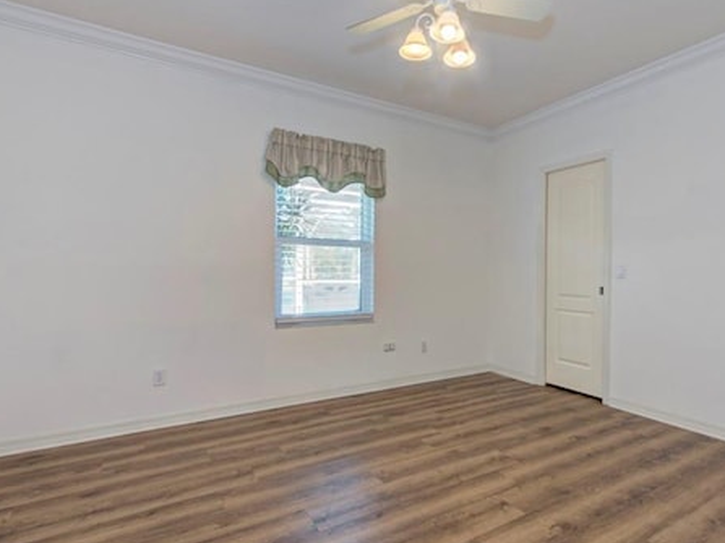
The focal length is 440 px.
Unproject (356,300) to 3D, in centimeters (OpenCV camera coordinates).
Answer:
(-4, 27, 405)

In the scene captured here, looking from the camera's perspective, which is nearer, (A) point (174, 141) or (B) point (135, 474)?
(B) point (135, 474)

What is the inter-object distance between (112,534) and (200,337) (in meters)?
1.54

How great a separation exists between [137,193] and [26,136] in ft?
2.15

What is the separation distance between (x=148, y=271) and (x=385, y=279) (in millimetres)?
1962

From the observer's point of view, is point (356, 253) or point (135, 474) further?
point (356, 253)

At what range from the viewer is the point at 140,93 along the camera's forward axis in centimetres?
319

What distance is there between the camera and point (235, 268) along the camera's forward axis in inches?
138

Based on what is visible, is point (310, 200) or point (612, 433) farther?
point (310, 200)

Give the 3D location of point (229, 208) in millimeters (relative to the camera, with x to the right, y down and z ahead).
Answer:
(-1012, -487, 3474)

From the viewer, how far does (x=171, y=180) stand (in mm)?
3275

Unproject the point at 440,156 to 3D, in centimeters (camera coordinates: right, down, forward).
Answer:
(82, -119, 447)

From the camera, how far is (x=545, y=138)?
4.17m

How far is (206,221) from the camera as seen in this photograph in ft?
11.1

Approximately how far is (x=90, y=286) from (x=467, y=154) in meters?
3.62

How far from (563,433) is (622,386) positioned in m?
0.90

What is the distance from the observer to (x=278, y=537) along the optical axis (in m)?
1.90

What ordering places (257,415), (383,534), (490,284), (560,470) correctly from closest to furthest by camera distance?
(383,534), (560,470), (257,415), (490,284)

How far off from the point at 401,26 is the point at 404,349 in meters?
2.76

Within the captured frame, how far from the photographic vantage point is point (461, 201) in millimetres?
4600

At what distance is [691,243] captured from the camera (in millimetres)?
2986

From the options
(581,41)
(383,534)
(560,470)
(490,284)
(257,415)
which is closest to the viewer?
(383,534)

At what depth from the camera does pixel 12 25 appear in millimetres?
2837
